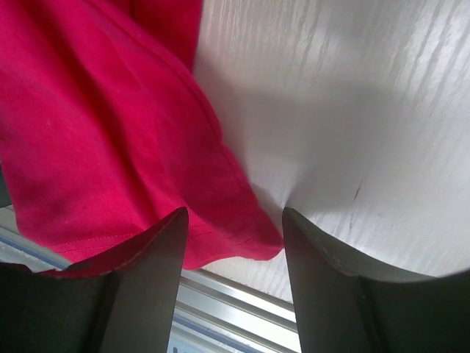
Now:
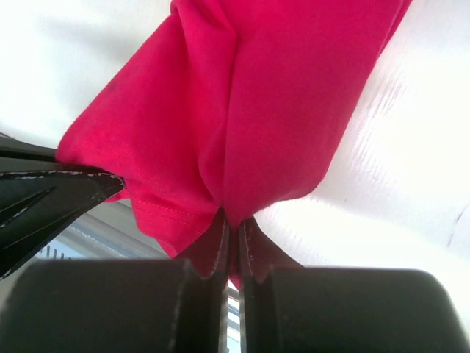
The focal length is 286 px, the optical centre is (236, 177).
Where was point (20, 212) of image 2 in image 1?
moved
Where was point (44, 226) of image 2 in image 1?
moved
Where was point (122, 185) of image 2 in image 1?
moved
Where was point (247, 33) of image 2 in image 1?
out of view
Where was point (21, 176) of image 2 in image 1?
moved
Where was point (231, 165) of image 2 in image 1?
moved
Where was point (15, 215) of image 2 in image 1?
moved
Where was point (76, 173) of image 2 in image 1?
moved
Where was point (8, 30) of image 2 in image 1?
out of view
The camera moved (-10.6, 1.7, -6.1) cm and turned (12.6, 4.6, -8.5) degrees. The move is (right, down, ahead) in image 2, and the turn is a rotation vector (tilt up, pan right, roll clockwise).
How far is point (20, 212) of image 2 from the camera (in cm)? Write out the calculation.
Same point in image 1: it moved, so can't triangulate
Depth by eye ≈ 13.4 cm
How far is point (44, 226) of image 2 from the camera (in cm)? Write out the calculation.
Same point in image 1: it moved, so can't triangulate
Depth by eye ≈ 14.7 cm
